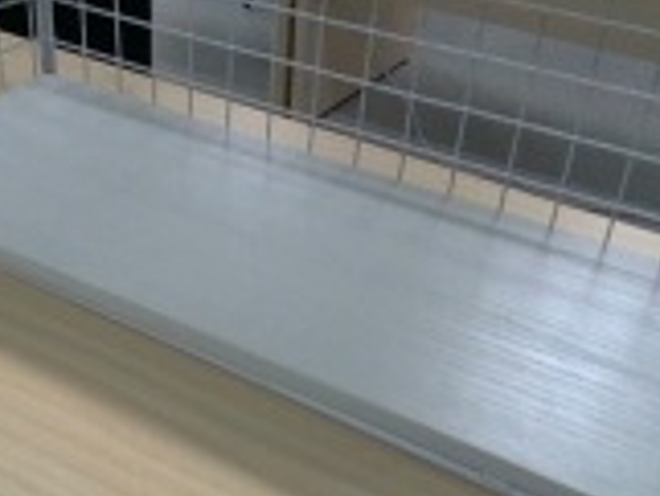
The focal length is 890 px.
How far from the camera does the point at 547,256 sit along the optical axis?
399 millimetres

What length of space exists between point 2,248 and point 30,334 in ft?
0.146

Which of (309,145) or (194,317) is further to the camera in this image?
(309,145)

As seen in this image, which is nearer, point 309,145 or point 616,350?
point 616,350

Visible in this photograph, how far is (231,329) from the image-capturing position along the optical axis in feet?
1.119

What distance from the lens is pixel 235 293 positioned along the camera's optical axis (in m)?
0.361

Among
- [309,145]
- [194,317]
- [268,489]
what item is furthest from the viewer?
[309,145]

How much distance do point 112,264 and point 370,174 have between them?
0.140 m

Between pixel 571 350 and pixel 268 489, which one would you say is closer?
pixel 268 489

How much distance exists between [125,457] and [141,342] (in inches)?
2.35

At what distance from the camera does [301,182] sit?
437 millimetres

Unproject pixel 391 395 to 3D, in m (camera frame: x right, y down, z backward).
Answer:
(0.021, 0.053, -0.318)

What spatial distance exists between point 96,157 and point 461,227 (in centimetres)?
18.4

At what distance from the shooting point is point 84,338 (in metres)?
0.346

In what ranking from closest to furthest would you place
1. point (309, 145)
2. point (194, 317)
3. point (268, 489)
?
point (268, 489)
point (194, 317)
point (309, 145)

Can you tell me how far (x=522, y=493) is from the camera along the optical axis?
29.2 cm

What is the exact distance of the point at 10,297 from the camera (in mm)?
364

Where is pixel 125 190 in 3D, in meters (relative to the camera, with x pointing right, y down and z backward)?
(-0.098, -0.027, -0.419)

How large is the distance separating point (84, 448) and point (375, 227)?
0.559 ft

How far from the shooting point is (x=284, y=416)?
0.319m

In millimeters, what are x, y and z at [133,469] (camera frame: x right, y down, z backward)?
(-66, 74, -292)

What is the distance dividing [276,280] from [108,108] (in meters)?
0.179

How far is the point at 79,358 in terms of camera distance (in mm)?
335
